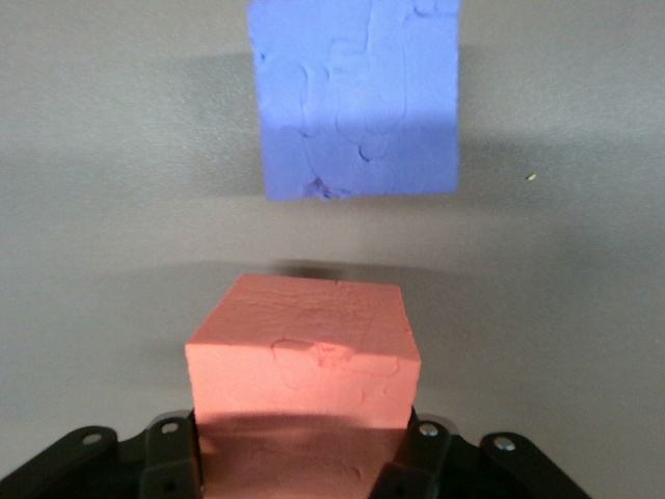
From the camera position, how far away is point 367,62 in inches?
4.72

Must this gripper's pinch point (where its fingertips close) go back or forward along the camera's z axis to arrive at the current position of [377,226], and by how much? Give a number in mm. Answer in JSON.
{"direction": "forward", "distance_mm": 26}

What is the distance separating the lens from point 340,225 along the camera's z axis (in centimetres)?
19.0

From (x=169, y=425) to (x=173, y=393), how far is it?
10.8 centimetres

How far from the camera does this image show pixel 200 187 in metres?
0.185

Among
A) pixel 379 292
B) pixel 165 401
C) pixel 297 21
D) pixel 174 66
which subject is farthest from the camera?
pixel 165 401

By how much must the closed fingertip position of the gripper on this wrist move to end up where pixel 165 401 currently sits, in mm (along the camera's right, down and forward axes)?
(-80, 16, 49)

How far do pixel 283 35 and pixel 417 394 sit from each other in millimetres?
177

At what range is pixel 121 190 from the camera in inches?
7.31

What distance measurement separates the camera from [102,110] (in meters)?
0.177

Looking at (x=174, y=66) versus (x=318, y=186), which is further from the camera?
(x=174, y=66)

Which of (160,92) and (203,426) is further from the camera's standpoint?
(160,92)

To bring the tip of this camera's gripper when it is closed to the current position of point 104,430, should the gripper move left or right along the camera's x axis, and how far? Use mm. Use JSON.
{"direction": "left", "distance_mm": 53}

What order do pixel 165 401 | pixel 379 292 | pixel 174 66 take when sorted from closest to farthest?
pixel 379 292 < pixel 174 66 < pixel 165 401

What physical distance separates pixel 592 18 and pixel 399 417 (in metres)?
0.179

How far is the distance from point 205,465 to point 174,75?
6.06 inches

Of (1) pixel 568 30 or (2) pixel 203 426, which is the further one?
(1) pixel 568 30

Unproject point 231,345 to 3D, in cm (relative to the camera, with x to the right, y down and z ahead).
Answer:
(-2.8, 2.5, 10.9)

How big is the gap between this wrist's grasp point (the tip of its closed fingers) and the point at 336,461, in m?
0.041

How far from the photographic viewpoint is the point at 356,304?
0.458 feet

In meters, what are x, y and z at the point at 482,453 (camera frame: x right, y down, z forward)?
(0.039, 0.053, 0.106)

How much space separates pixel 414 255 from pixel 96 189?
152 millimetres

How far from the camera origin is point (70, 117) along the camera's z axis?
0.178 metres

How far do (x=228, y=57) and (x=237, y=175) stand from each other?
0.050 meters

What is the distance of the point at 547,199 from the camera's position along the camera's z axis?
18.6 centimetres

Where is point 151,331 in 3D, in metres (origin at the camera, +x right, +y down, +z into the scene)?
(-0.094, 0.039, 0.203)

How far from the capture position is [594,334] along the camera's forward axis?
0.666 feet
